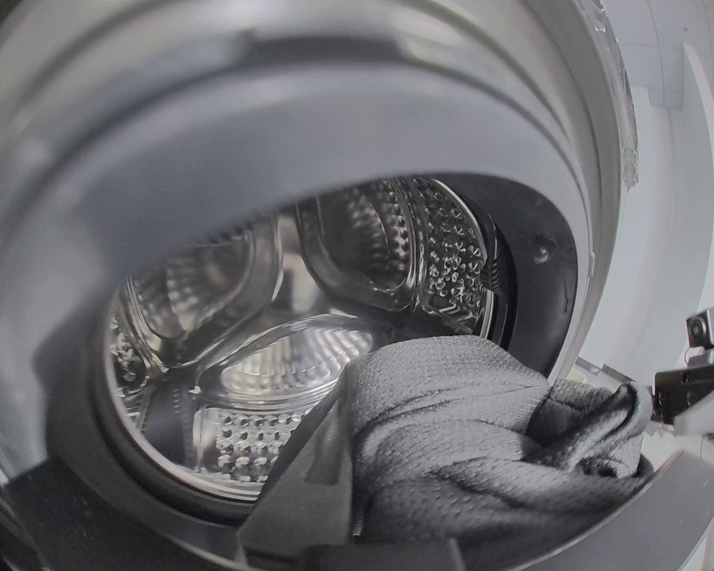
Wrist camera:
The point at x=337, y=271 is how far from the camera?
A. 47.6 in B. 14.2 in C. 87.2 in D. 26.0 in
B
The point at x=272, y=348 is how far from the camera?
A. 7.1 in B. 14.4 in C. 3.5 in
B
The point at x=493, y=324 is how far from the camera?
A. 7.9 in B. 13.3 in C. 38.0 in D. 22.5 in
A
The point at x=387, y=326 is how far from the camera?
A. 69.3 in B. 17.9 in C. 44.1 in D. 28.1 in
B
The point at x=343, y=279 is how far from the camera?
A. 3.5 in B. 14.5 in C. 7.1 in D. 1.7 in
B
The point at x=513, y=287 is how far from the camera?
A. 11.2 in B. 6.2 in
B
